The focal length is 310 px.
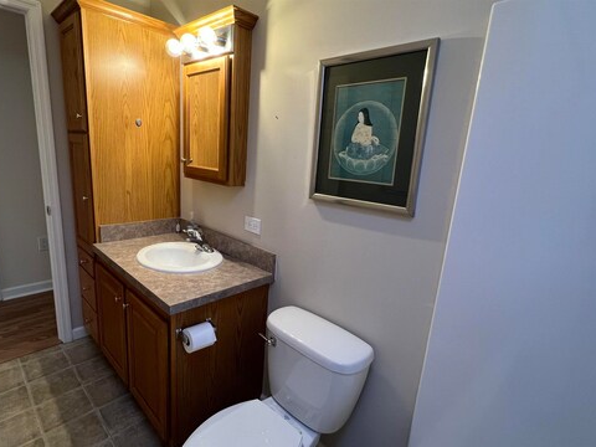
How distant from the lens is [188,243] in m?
1.93

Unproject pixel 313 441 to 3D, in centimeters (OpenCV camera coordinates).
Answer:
(5, 82, 119)

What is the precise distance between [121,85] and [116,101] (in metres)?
0.10

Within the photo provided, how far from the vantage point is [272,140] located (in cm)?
151

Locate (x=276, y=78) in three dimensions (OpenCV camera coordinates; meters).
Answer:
(-0.11, -0.67, 1.45)

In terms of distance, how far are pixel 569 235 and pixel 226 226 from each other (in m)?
1.54

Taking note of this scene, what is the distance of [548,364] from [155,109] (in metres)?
2.11

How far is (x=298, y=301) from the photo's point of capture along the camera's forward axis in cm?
148

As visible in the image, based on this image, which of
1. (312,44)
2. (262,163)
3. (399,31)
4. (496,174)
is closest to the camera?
(496,174)

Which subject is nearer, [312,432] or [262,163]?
[312,432]

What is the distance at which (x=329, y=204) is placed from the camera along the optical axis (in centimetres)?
131

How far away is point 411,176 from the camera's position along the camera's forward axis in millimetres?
1063

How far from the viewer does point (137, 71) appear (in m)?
1.79

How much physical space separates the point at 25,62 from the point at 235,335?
2.85 metres

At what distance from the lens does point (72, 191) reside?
2050 mm

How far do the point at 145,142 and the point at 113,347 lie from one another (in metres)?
1.25

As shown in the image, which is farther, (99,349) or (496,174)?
(99,349)

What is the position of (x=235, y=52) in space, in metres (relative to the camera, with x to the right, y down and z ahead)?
(-0.30, -0.81, 1.48)

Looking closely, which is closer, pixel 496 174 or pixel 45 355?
pixel 496 174

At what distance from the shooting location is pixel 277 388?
130 cm

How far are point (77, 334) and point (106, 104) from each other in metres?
1.68

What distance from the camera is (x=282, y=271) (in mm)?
1549

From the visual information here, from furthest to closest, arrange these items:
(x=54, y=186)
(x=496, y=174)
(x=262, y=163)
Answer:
(x=54, y=186), (x=262, y=163), (x=496, y=174)
